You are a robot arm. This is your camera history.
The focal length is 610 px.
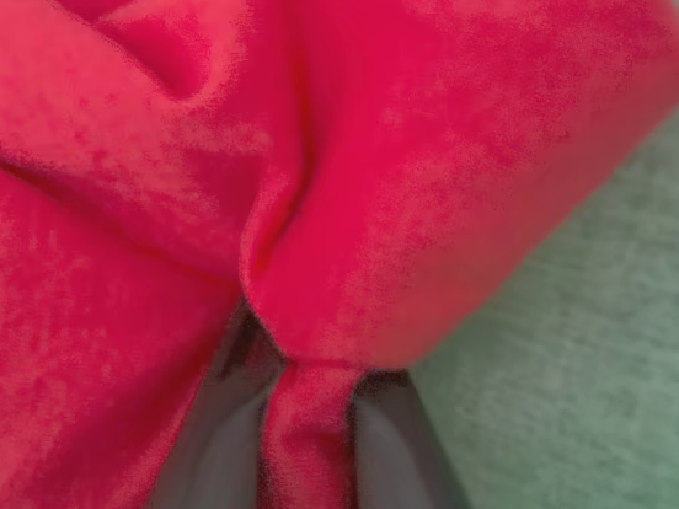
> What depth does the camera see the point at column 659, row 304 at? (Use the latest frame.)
3.2 inches
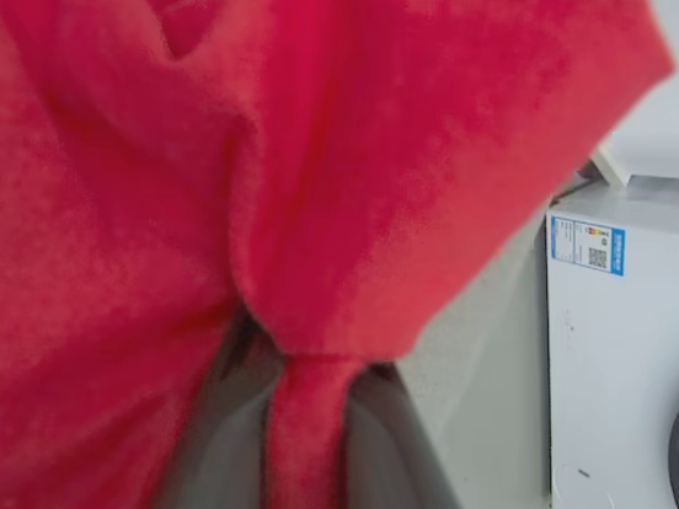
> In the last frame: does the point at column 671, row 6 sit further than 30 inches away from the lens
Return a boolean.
false
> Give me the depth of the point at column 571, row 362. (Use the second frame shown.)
35.8 inches
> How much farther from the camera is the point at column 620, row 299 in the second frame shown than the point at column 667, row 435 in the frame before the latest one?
29.8 inches
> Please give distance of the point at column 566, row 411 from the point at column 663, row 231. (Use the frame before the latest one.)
1.1 inches
